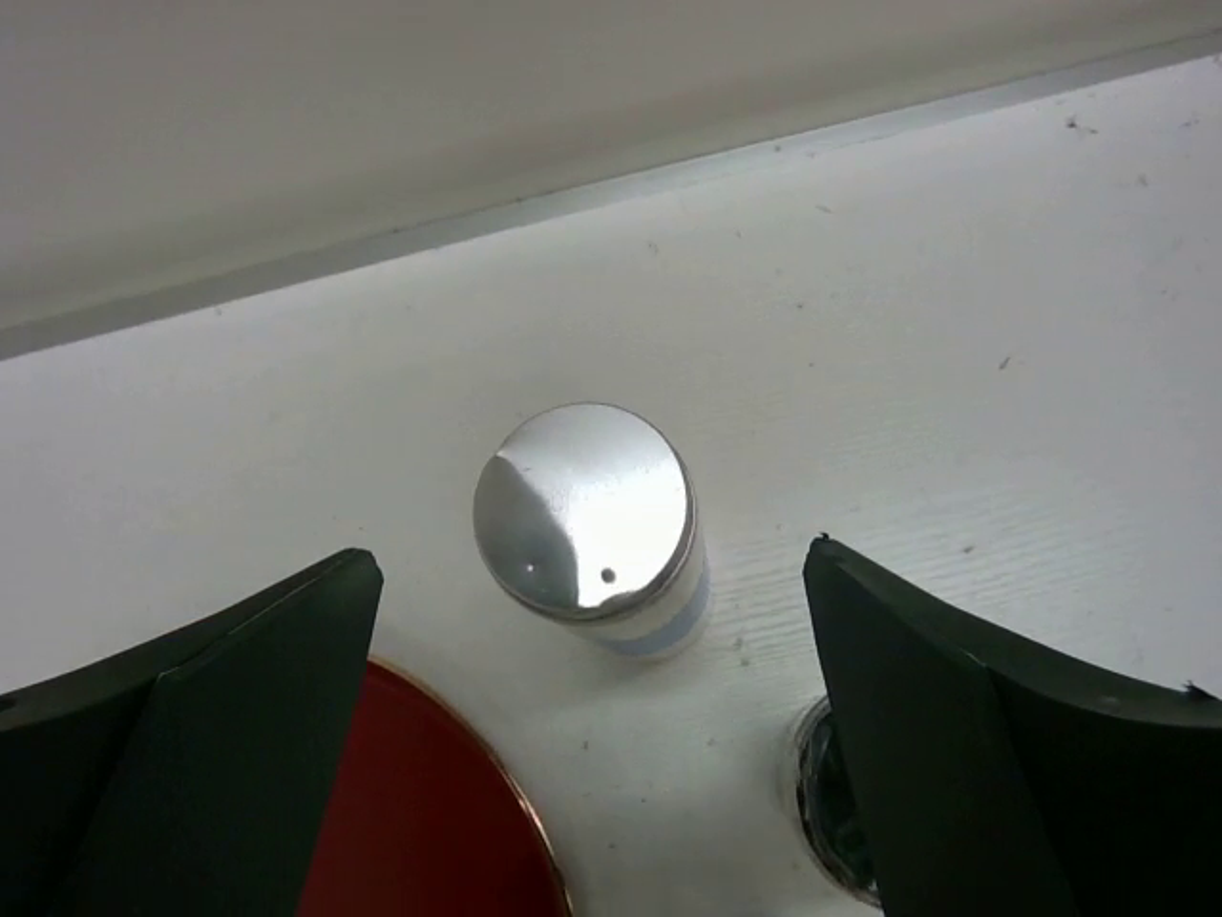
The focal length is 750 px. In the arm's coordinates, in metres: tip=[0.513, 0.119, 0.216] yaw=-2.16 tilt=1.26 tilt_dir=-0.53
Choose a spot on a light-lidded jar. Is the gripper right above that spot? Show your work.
Light-lidded jar: pixel (587, 520)
Spot straight below the gripper: (626, 606)
Offset right in the picture ≈ -0.009 m
Offset up in the picture ≈ 0.021 m
Picture right, in the arm's axes = (cos(yaw), sin(yaw)) = (cos(-2.16), sin(-2.16)) = (-0.556, -0.831)
Picture up, in the arm's axes = (-sin(yaw), cos(yaw)) = (0.831, -0.556)
Move = offset right * picture right + offset up * picture up = -0.009 * (-0.556, -0.831) + 0.021 * (0.831, -0.556) = (0.022, -0.004) m
Goal = tip + move = (0.513, 0.119) + (0.022, -0.004) = (0.535, 0.115) m
Distance to move = sqrt(0.022^2 + (-0.004)^2) = 0.022 m
Lined up (within 0.02 m)? 0.022 >= 0.02, so no
